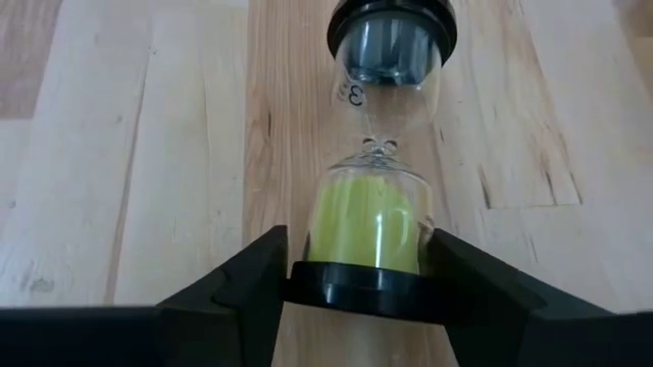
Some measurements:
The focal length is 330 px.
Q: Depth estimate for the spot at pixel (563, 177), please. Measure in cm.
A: I'd say 13.1 cm.
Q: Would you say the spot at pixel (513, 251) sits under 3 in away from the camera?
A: no
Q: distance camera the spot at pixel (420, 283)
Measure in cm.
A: The camera is 8.5 cm from the spot at pixel (420, 283).
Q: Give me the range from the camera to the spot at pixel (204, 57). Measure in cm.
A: Maybe 14.6 cm.
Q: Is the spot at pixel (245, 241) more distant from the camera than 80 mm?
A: yes
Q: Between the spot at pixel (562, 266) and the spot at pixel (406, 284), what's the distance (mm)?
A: Roughly 75 mm in a straight line.
